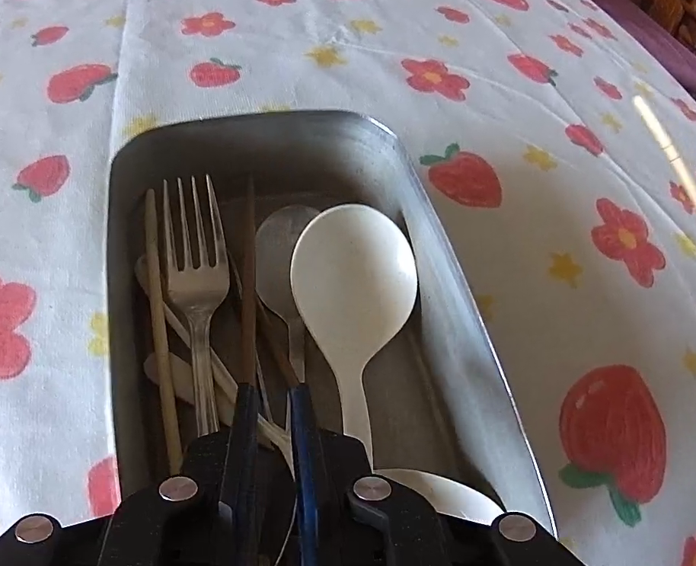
| straight-line distance the fork at [199, 286] to the white spoon at [350, 258] | 2.5 in |
| Euclidean distance the dark brown chopstick at [249, 313] to the pale chopstick at [161, 326] | 1.5 in |
| z offset point [46, 46] from the white spoon at [350, 258] | 4.0 in |
| Distance (the grey metal utensil box at [457, 282], point [508, 113]) | 8.6 in |
| viewer distance to the grey metal utensil box at [457, 282] | 6.5 in |
| estimated depth of the dark brown chopstick at [249, 313] | 7.5 in |
| point [232, 387] distance to camera | 6.7 in |
| distance camera to the fork at [199, 286] | 7.2 in |
